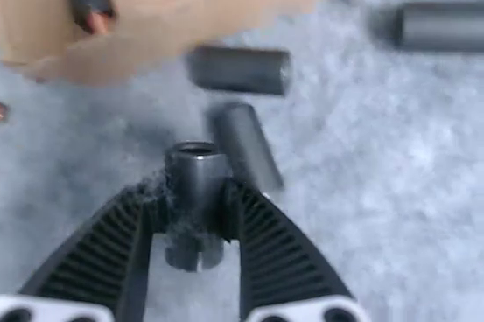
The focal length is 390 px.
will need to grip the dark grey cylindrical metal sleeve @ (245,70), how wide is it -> around 1.6 cm
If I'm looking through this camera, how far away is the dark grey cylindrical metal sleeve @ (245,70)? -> around 14.8 cm
